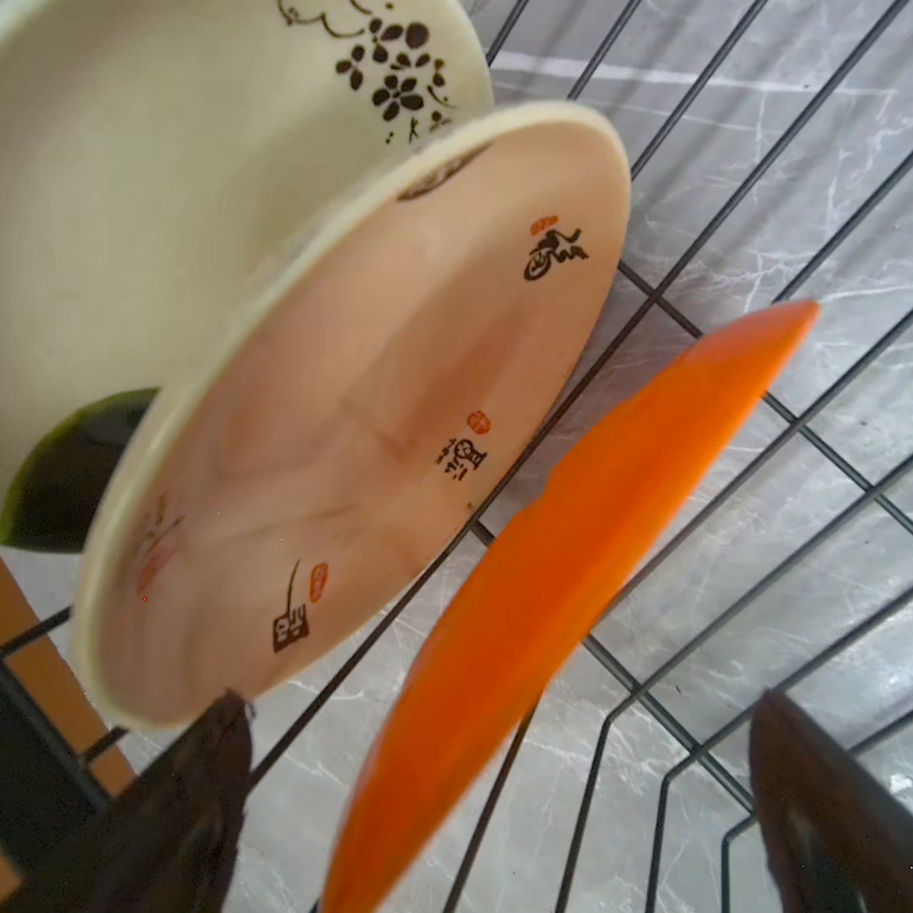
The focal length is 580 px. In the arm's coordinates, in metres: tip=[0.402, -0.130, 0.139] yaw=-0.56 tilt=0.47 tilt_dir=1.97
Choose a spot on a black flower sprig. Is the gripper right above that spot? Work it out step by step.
Black flower sprig: at (401, 97)
Going straight down, the gripper lands at: (496, 733)
Offset right in the image ≈ -0.042 m
Offset up in the image ≈ 0.105 m
Image right, in the arm's axes = (cos(yaw), sin(yaw)) = (cos(-0.56), sin(-0.56)) = (0.847, -0.531)
Image up, in the arm's axes = (-sin(yaw), cos(yaw)) = (0.531, 0.847)
Move = offset right × image right + offset up × image up = -0.042 × (0.847, -0.531) + 0.105 × (0.531, 0.847) = (0.020, 0.111) m
Target = tip + move = (0.402, -0.130) + (0.020, 0.111) = (0.422, -0.019) m
Length of the move = √(0.020² + 0.111²) = 0.113 m
Lined up (within 0.02 m)? 0.113 ≥ 0.02, so no
